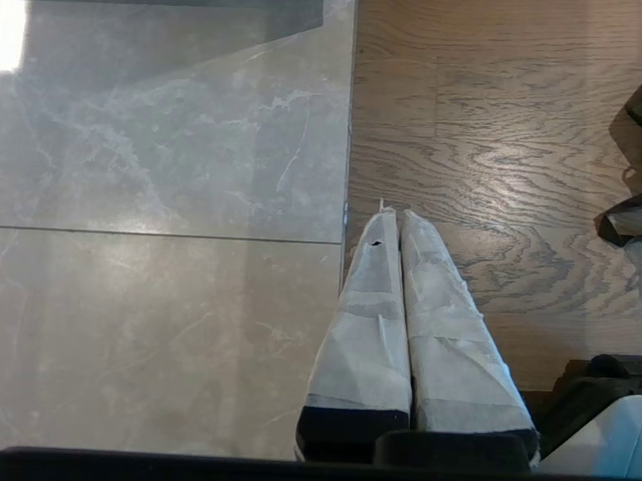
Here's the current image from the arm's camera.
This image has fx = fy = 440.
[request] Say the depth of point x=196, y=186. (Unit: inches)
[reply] Around 24.6 inches.
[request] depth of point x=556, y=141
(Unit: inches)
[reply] The depth is 22.9 inches.
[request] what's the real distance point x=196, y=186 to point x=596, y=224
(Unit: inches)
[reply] Somewhere around 22.4 inches.
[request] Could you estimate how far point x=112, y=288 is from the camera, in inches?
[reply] Estimated at 24.3 inches.
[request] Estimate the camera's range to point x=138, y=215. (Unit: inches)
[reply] It's about 24.7 inches away.
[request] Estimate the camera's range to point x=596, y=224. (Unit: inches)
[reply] Around 22.2 inches.
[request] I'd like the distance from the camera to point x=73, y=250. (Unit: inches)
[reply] Its depth is about 24.9 inches.
